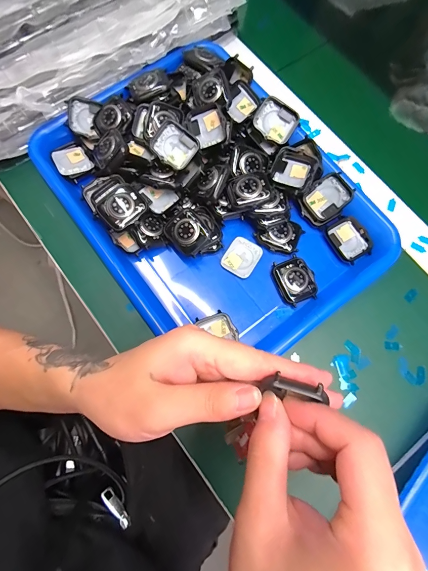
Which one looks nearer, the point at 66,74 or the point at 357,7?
the point at 66,74

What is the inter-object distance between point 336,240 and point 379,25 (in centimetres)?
182.0

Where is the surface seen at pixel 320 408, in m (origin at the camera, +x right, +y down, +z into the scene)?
(0.055, 0.063, 0.157)

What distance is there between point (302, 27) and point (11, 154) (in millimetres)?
1219

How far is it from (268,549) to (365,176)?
0.352 meters

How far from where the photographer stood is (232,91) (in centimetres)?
32.8

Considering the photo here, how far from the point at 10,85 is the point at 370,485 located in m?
0.405

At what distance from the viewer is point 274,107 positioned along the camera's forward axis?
0.319m

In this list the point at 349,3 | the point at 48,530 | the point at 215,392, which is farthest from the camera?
the point at 349,3

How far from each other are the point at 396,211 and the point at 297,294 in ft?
0.502

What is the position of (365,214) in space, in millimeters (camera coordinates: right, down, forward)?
(154, -72, 311)

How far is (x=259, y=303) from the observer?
1.015 feet

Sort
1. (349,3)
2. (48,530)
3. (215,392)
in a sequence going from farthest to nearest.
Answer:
(349,3) > (48,530) > (215,392)

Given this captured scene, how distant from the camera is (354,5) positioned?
24.80 inches

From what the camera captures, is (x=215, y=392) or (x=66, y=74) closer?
(x=215, y=392)

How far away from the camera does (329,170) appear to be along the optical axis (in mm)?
311

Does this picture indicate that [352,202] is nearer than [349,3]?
Yes

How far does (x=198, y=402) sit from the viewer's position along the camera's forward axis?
0.556 feet

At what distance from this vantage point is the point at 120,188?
11.64 inches

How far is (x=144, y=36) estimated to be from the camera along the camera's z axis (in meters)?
0.313

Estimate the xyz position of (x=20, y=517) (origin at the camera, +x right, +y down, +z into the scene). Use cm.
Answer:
(-16.9, 20.3, 27.2)

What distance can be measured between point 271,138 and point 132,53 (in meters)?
0.171

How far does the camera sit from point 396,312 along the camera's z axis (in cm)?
31.2
